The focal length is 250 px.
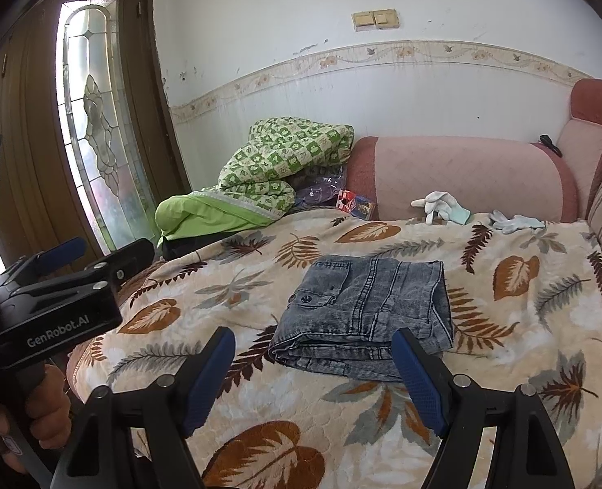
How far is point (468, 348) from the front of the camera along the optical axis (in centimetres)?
26.1

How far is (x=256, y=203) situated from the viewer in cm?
70.0

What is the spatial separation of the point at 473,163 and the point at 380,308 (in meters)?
0.569

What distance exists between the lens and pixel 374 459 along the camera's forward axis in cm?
17.4

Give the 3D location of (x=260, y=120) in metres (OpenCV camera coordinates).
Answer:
(-0.173, -0.524, 0.960)

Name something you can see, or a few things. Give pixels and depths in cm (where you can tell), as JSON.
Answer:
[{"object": "folded jeans", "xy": [364, 320], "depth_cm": 26.5}, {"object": "puffy green checked quilt", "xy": [282, 156], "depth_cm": 72.5}, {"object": "leaf-print blanket", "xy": [531, 340]}, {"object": "pink bolster", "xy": [462, 177], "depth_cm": 58.2}]

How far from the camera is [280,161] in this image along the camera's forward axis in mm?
723

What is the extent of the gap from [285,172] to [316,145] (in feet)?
0.419

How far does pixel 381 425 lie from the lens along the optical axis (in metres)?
0.207

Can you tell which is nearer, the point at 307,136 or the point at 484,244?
the point at 484,244

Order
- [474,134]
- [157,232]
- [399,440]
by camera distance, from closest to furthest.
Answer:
[399,440] < [474,134] < [157,232]

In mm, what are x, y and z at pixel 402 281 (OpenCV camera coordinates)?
(150, 53, 346)

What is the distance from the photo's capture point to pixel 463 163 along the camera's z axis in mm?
582

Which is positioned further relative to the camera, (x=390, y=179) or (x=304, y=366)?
(x=390, y=179)

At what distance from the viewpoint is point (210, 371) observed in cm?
8.9

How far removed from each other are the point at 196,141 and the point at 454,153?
119.4 centimetres

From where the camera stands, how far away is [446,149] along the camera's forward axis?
2.024 feet

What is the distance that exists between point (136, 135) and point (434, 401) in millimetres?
1297
